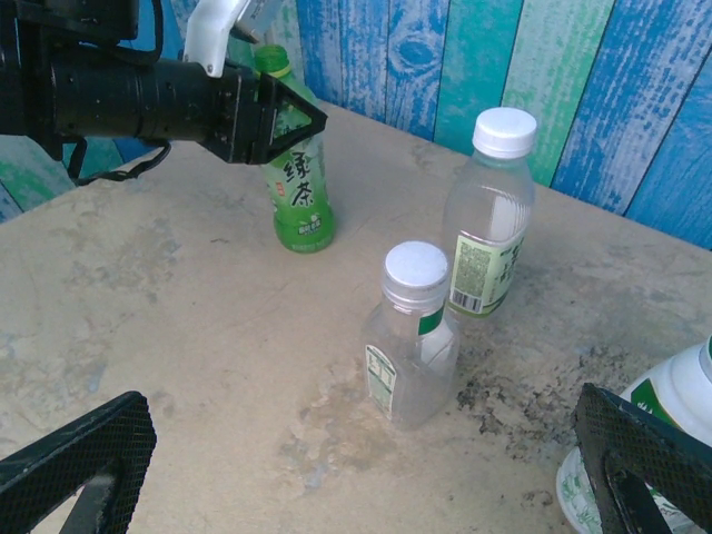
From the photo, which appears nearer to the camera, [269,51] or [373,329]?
[373,329]

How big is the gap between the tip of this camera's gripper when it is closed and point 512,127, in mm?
244

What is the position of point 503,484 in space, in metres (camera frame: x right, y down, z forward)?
(0.108, 0.162, 0.318)

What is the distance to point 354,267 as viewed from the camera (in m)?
0.478

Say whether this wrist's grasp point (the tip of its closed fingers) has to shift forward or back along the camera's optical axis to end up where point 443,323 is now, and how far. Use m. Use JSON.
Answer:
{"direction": "forward", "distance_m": 0.188}

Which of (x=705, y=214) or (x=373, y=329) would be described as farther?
(x=705, y=214)

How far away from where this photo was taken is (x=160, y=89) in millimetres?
285

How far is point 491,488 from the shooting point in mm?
316

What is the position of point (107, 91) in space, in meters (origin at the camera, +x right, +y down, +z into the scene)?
(-0.152, -0.105, 0.263)

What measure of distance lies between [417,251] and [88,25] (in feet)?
0.735

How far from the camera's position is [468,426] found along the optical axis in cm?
34.9

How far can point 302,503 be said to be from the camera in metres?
0.315

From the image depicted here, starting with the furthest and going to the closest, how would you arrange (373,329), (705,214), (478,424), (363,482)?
1. (705,214)
2. (478,424)
3. (363,482)
4. (373,329)

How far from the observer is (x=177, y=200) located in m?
0.579

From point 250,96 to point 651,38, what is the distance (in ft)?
1.293

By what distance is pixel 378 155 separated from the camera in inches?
24.87

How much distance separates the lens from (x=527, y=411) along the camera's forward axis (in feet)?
1.167

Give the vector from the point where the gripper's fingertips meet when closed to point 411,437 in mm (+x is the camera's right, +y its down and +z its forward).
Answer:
(42, 105, 250)

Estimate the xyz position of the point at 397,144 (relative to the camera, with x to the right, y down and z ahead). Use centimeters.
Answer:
(6.2, -18.0, 65.1)

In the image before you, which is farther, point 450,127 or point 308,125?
point 450,127

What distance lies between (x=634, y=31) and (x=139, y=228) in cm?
59.1

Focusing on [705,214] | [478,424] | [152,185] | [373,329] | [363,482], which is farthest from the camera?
[152,185]

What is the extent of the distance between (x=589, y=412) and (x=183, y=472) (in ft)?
1.087

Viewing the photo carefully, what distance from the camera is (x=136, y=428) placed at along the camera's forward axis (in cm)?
8.9

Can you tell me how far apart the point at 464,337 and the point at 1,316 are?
0.477 m

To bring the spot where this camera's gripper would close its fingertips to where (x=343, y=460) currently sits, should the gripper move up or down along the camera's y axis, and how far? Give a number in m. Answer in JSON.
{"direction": "down", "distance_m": 0.119}

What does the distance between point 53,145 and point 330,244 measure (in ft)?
0.960
